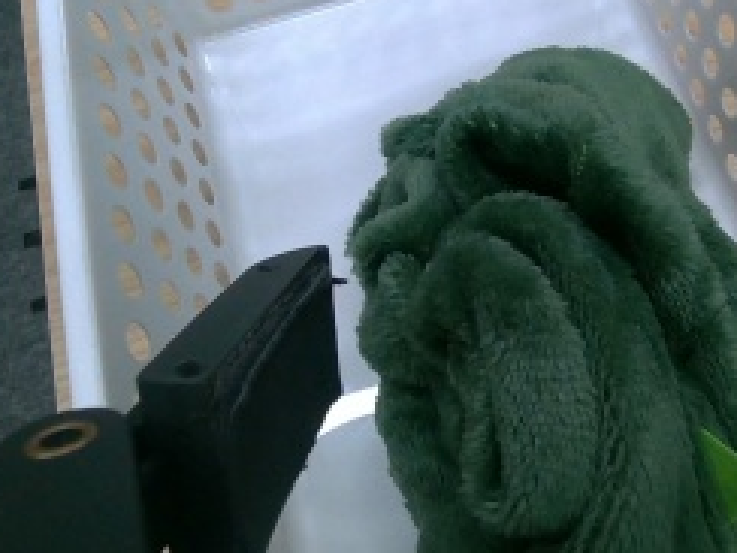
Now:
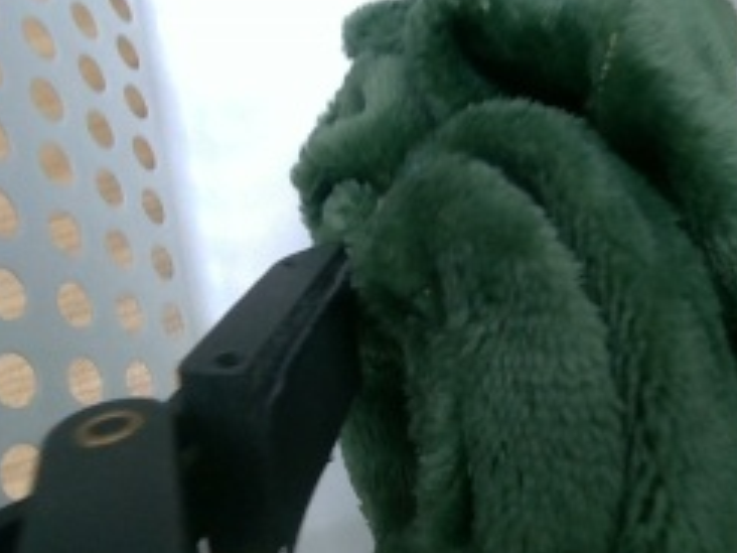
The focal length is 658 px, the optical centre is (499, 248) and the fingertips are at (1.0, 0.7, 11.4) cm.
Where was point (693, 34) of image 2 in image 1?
[649, 131]
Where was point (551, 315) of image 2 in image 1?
[549, 334]
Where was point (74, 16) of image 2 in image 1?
[165, 128]
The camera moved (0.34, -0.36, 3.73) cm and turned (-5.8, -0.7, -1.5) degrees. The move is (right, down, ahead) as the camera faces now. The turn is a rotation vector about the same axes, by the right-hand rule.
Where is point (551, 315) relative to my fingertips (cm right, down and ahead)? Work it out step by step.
Match in image 1: (549, 334)
Lens distortion: small
Corrected for the turn = (549, 334) rotated by (5.8, 0.7, 1.5) degrees = (555, 268)
Parallax in y = 268 − 315 = -47 px
Pixels from centre = 268 − 248 = 20 px
Depth = (focal length × move down − pixels from centre × move ahead) ÷ parallax = (658 × (-0.36) − 20 × 3.73) ÷ (-47) = (-236.88 − 74.6) ÷ (-47) = -311.48 ÷ (-47) = 6.6 cm
Right of the camera = (x − centre x) × depth ÷ focal length = (551 − 499) × 6.6 ÷ 658 = 0.5 cm
Down from the camera = (y − centre y) × depth ÷ focal length = (315 − 248) × 6.6 ÷ 658 = 0.7 cm
Offset = (right, down, depth) − fingertips = (0.5, 0.7, 6.6) − (1.0, 0.7, 11.4) = (-0.5, 0.0, -4.8) cm
Would the fingertips close on that exact spot? maybe
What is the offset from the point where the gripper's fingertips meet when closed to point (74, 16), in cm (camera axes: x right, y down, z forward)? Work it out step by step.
Match in image 1: (165, 128)
Lens distortion: small
Corrected for the turn = (165, 128) rotated by (5.8, 0.7, 1.5) degrees = (171, 50)
Parallax in x = 171 − 74 = 97 px
Pixels from centre = 171 − 499 = -328 px
Depth = (focal length × move right − pixels from centre × move ahead) ÷ parallax = (658 × 0.34 − (-328) × 3.73) ÷ 97 = (223.72 − (-1223.44)) ÷ 97 = 1447.16 ÷ 97 = 14.9 cm
Right of the camera ≈ -9.8 cm
Down from the camera ≈ -5.3 cm
Offset = (right, down, depth) − fingertips = (-9.8, -5.3, 14.9) − (1.0, 0.7, 11.4) = (-10.8, -6.0, 3.5) cm
Would the fingertips close on that exact spot? no
